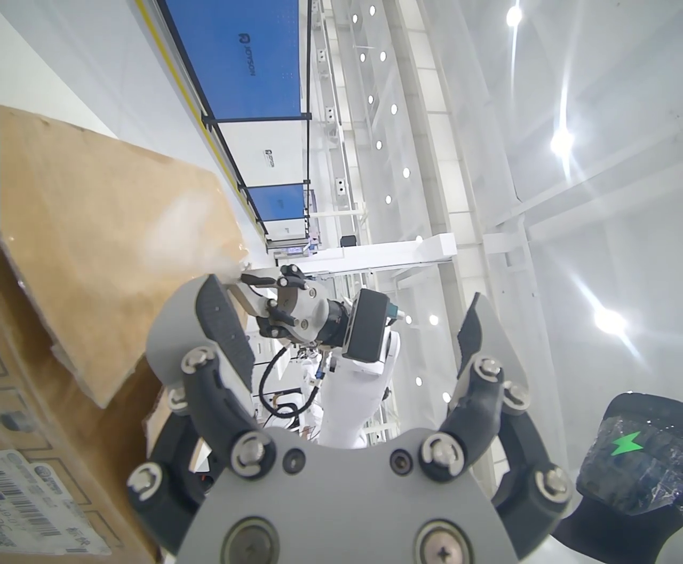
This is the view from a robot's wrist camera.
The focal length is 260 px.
Operator: What distance separates the spot at pixel (545, 364) from the camera? Round it.
Robot: 15 feet
Operator: What distance separates the spot at pixel (480, 32) from the camera? Round it.
Robot: 15 feet
Operator: What distance separates the spot at pixel (195, 70) from the camera? Round it.
Robot: 7 feet
